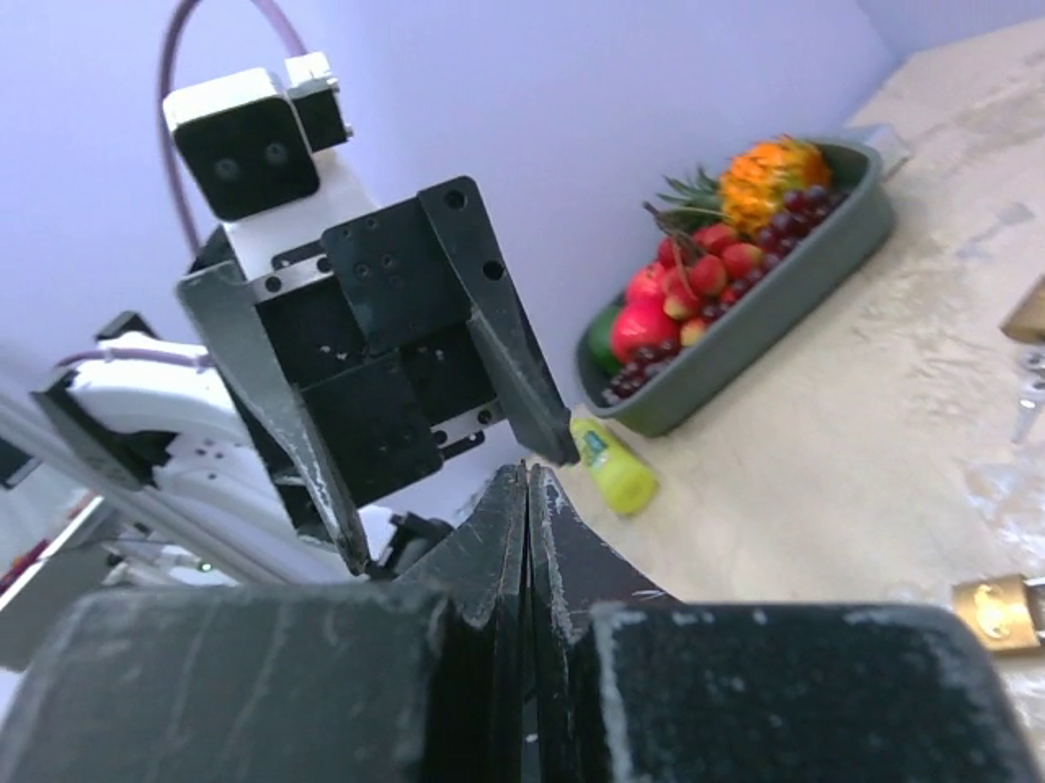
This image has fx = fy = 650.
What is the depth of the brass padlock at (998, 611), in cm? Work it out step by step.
Physical size ≈ 3.5 cm
Edges: (998, 578), (998, 651)
Apparent size = 651 − 578 = 73 px
Depth = focal length × physical size ÷ apparent size = 650 × 3.5 ÷ 73 = 31.2 cm
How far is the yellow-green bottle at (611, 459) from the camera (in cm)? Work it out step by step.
Physical size ≈ 4.2 cm
Edges: (593, 478), (624, 447)
Apparent size = √((624 − 593)² + (478 − 447)²) = 44 px
Depth = focal length × physical size ÷ apparent size = 650 × 4.2 ÷ 44 = 62.0 cm
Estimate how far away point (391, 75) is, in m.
0.713
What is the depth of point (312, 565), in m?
0.852
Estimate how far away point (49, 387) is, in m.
0.444
